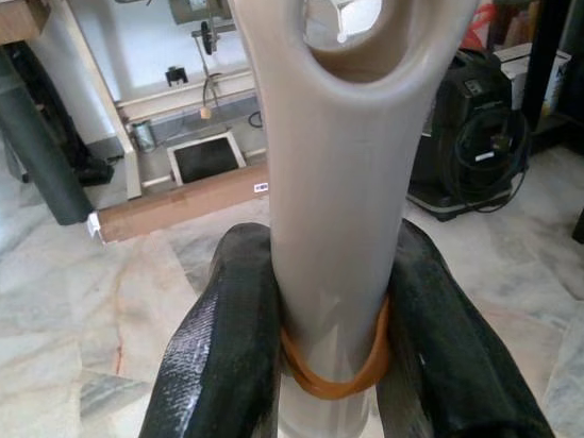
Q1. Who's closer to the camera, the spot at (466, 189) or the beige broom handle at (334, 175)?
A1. It's the beige broom handle at (334, 175).

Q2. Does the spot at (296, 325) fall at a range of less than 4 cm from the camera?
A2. no

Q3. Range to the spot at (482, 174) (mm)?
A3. Looks like 1096 mm.

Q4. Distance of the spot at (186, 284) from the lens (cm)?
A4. Maybe 114 cm.

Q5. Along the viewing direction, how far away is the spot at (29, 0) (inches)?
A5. Depth: 40 in.

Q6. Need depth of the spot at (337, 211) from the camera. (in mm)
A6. Estimated at 60 mm.

